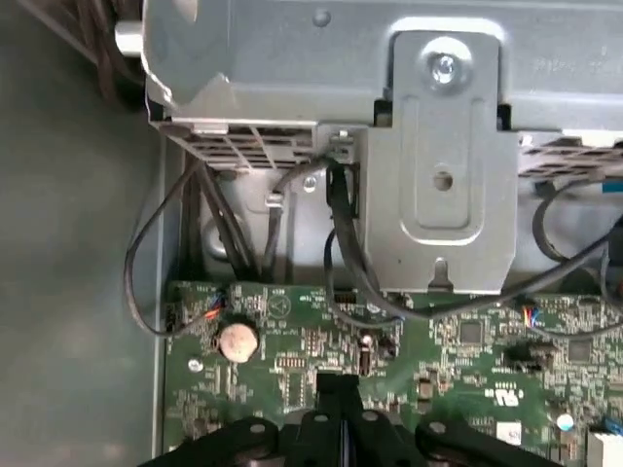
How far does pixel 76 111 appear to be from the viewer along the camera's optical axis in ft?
0.424

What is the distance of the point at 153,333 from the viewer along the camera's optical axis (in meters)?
0.176

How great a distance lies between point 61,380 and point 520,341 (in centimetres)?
20.9

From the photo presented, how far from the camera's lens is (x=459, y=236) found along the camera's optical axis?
12.3 cm

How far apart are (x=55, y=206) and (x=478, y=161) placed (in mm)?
135

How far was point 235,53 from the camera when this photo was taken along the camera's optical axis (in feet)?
0.406

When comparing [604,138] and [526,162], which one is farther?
[526,162]

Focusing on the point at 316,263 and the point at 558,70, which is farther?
the point at 316,263

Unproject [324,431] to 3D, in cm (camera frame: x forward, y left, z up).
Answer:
(10.3, -0.4, -5.2)

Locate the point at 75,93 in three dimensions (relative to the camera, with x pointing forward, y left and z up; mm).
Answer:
(128, 78, 48)

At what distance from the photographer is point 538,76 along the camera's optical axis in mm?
123

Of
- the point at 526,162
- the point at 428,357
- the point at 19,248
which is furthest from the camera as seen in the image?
the point at 428,357

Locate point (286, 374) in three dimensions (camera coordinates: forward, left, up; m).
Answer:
(0.205, 0.012, -0.073)

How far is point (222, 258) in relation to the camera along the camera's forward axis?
22.1 centimetres

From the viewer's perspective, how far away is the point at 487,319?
204mm

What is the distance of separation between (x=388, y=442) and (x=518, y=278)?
0.158 metres

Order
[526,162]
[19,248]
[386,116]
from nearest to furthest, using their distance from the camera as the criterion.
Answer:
1. [19,248]
2. [386,116]
3. [526,162]

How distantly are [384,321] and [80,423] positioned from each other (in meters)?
0.141

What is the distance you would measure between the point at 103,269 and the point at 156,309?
54 millimetres

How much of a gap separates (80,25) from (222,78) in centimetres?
4.7

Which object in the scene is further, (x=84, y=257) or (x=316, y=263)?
(x=316, y=263)

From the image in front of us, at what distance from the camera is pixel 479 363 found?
20.4 centimetres

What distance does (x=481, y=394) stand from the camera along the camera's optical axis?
204 mm
